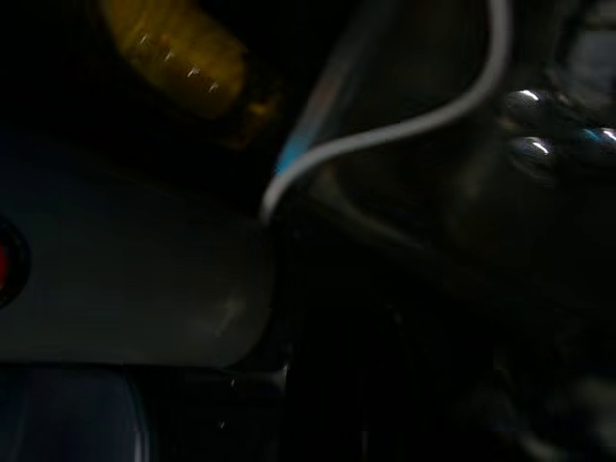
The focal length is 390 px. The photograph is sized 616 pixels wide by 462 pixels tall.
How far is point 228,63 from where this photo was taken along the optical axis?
318 millimetres

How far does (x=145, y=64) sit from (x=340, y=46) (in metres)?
0.15

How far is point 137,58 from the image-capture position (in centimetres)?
30.0

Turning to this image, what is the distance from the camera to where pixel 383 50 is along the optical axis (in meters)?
0.32

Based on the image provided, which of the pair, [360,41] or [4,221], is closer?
[4,221]

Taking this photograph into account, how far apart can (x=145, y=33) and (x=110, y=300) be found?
8.46 inches

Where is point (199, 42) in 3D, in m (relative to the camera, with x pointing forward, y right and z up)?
(0.306, -0.088, 0.148)

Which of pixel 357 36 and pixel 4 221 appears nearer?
pixel 4 221

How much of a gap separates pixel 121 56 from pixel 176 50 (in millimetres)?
41

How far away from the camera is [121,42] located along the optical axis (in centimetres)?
29.3

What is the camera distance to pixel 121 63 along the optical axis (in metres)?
0.30

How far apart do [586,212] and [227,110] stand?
1.053 feet

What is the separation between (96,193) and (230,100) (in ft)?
0.59

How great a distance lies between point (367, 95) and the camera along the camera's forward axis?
0.32m

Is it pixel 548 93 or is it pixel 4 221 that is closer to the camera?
pixel 4 221

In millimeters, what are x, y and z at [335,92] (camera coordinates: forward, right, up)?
(307, 19, 109)

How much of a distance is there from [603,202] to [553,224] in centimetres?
4.1

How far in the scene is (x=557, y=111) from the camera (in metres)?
0.36

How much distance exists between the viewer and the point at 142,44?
11.67 inches

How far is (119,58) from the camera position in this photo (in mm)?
298

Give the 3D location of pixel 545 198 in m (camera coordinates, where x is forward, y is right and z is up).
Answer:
(0.357, 0.213, 0.030)
